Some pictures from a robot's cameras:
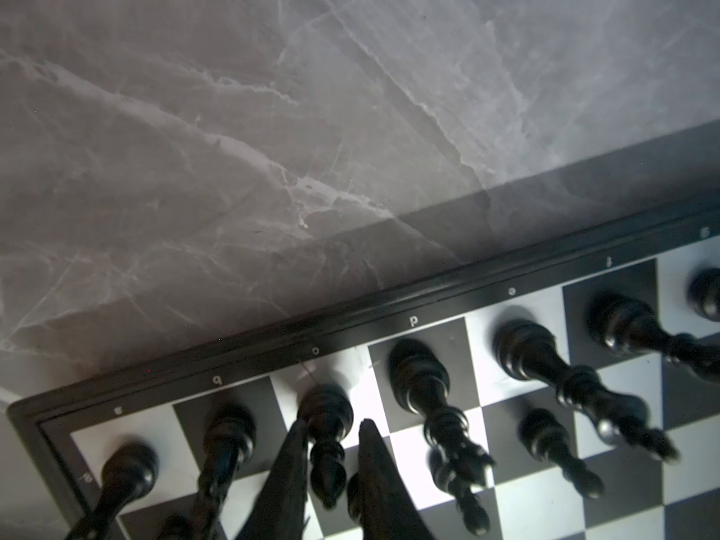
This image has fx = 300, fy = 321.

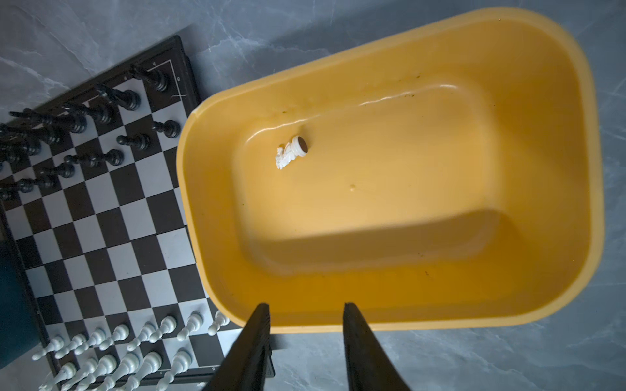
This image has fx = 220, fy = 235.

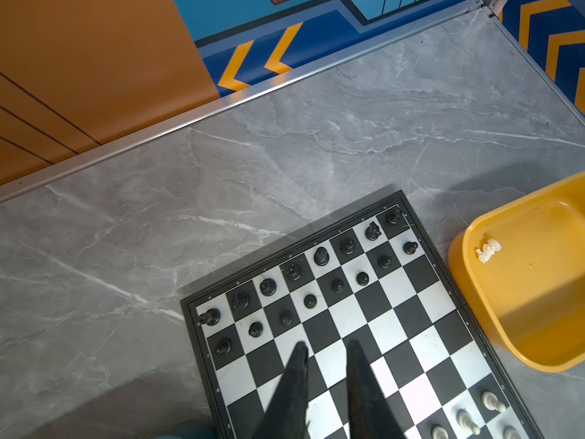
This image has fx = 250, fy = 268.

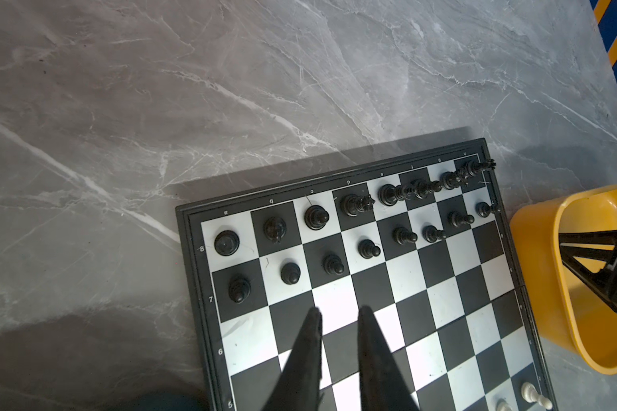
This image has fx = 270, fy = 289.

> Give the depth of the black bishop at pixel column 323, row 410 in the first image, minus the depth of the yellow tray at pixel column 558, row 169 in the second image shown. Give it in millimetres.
-25 millimeters.
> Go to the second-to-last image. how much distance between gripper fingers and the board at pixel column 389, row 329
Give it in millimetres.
Approx. 233 millimeters.
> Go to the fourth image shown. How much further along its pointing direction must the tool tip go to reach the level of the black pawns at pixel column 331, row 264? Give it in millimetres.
Approx. 103 millimeters.
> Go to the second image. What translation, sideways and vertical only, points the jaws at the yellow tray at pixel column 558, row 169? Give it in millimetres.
147 millimeters right, 40 millimeters up.
